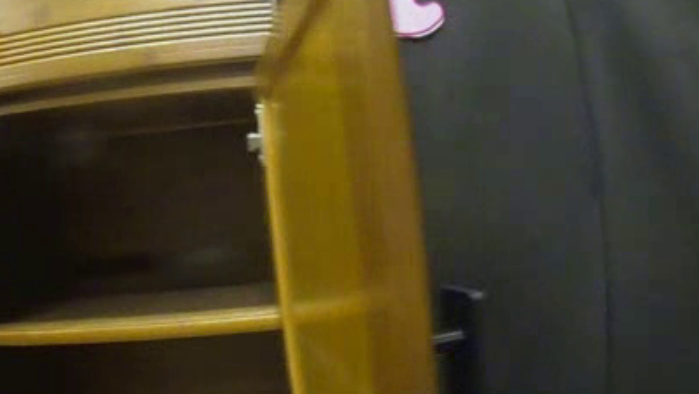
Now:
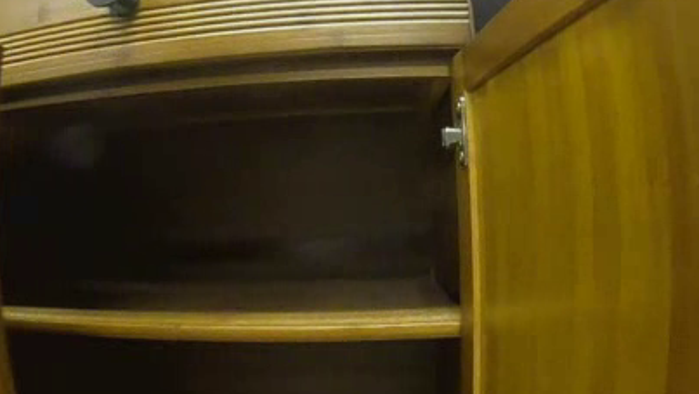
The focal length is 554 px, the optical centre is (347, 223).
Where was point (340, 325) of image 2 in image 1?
[172, 325]
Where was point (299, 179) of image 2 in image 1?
[149, 193]
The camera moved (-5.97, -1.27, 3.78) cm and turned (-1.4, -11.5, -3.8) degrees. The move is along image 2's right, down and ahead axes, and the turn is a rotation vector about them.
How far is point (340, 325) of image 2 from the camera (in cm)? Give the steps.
Same point in image 1: (172, 325)
Lens distortion: too large to triangulate
Depth by eye ≈ 45.4 cm
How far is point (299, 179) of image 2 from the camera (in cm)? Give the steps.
Same point in image 1: (149, 193)
Lens distortion: too large to triangulate
Depth by eye ≈ 81.5 cm
